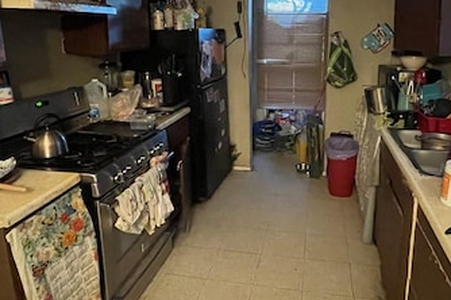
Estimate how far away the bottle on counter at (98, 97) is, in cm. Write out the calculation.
Endpoints: (94, 78), (101, 120)
Actual size ≈ 29.8 cm
Size in pixels = √((101 - 94)² + (120 - 78)²) = 43 px
Focal length ≈ 350 px
Depth = focal length · actual size / size in pixels = 350 · 29.8 / 43 = 242.6 cm
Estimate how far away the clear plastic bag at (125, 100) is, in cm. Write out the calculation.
Endpoints: (109, 114), (142, 93)
Actual size ≈ 28.8 cm
Size in pixels = √((142 - 109)² + (114 - 93)²) = 39 px
Depth = focal length · actual size / size in pixels = 350 · 28.8 / 39 = 258.5 cm
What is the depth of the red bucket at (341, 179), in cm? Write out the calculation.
Endpoints: (341, 158), (341, 197)
Actual size ≈ 36.6 cm
Size in pixels = 197 - 158 = 39 px
Depth = focal length · actual size / size in pixels = 350 · 36.6 / 39 = 328.5 cm
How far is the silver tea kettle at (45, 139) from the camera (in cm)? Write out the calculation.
Endpoints: (47, 114), (47, 160)
Actual size ≈ 23.3 cm
Size in pixels = 160 - 114 = 46 px
Depth = focal length · actual size / size in pixels = 350 · 23.3 / 46 = 177.3 cm
